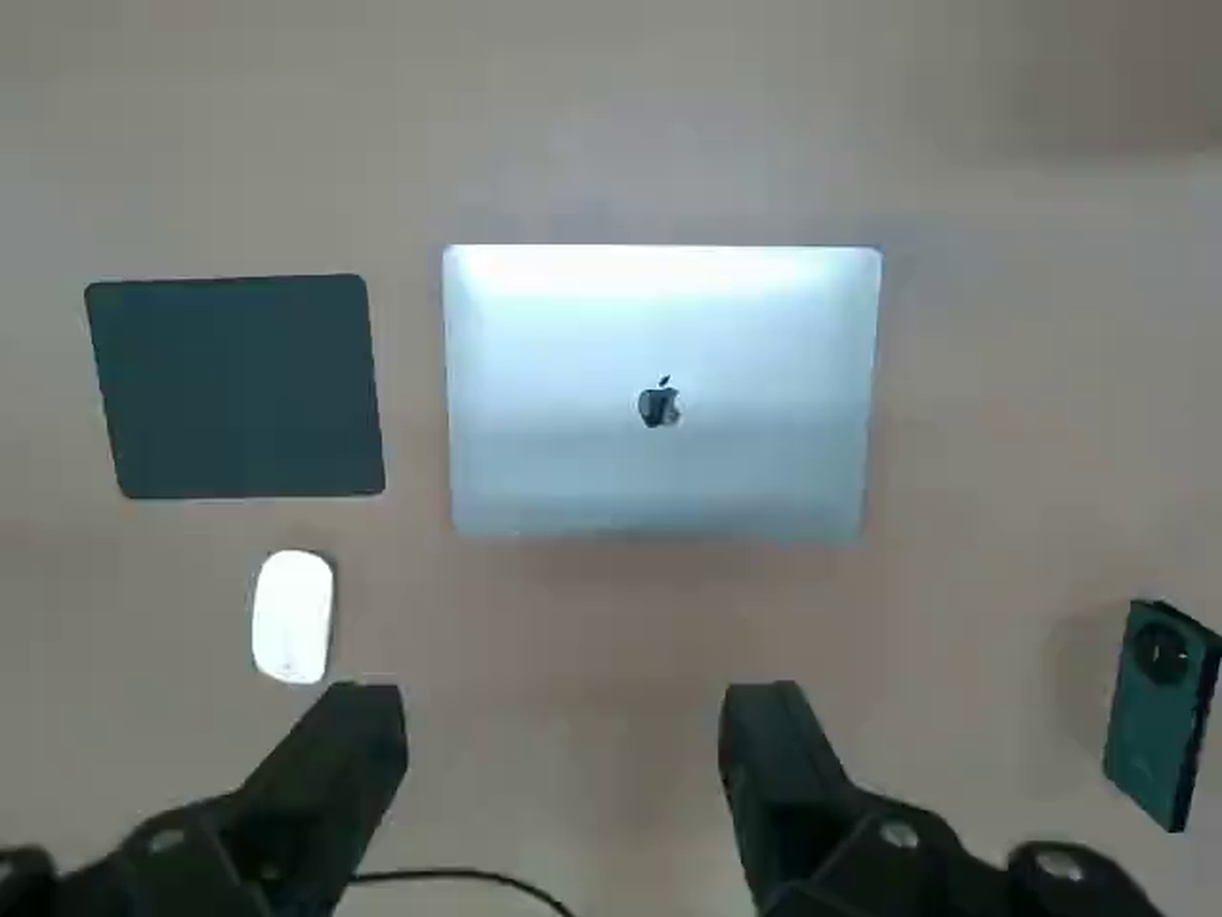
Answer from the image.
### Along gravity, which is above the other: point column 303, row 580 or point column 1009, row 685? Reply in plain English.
The one that's higher is point column 303, row 580.

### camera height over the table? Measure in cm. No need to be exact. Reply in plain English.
The camera is 54 cm above the table.

